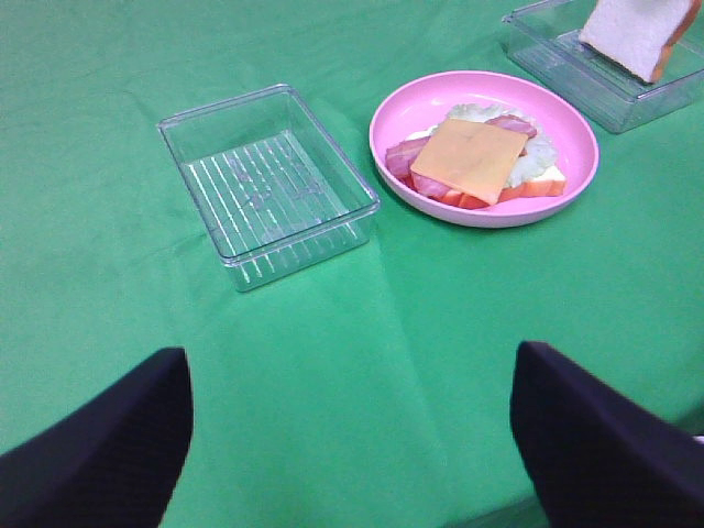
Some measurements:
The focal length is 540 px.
Moving straight along its axis, the tool tip reaches the level of the cheese slice at (x=470, y=156) after 38.4 cm.
The left-right offset of the cheese slice at (x=470, y=156) with respect to the end effector is 11.4 cm to the right.
